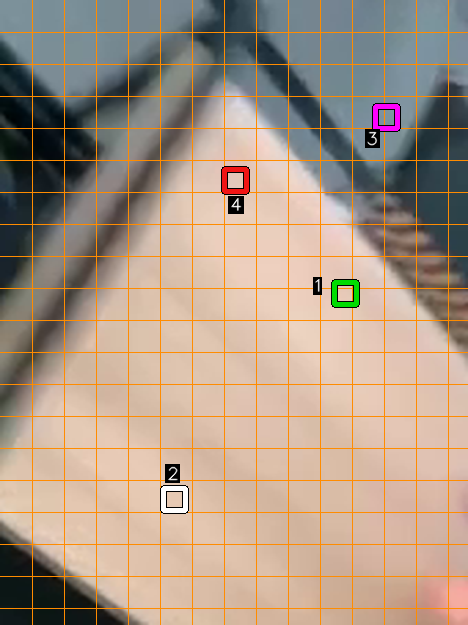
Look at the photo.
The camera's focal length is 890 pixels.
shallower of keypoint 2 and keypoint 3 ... Keypoint 2
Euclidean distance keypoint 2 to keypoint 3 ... 194.1 cm
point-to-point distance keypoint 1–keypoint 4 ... 7.0 cm
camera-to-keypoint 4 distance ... 35.8 cm
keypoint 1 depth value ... 38.9 cm
